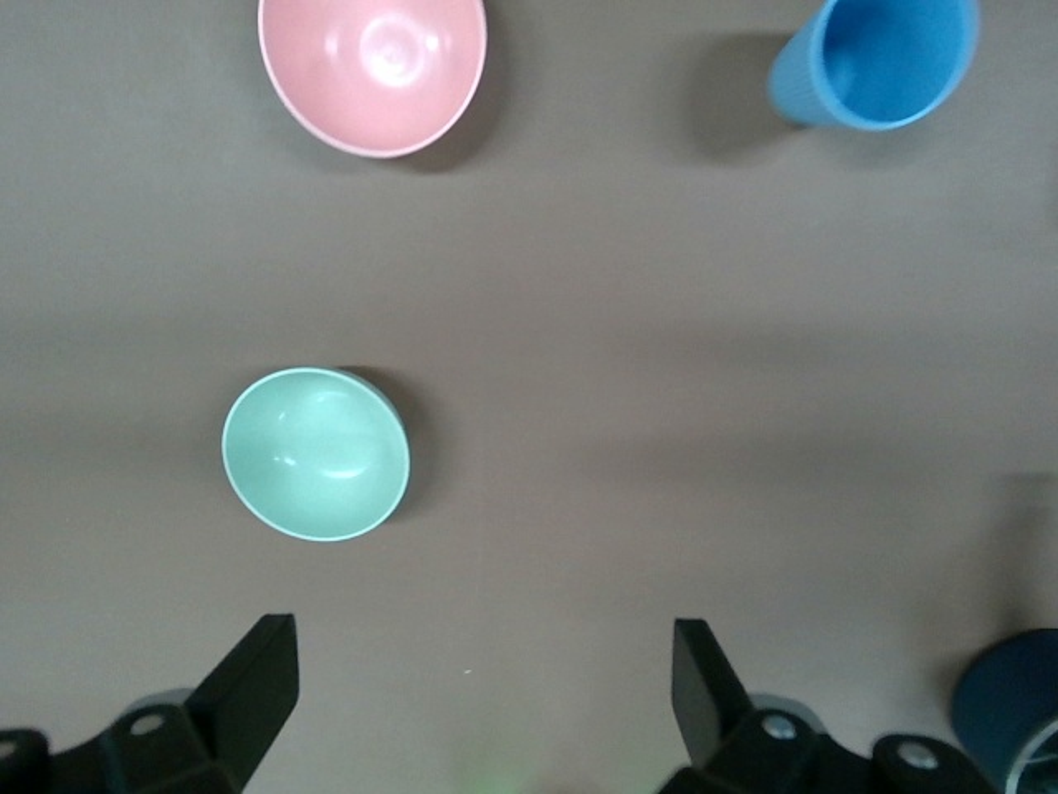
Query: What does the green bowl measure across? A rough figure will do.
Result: 135 mm
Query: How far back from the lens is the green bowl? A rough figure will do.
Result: 515 mm
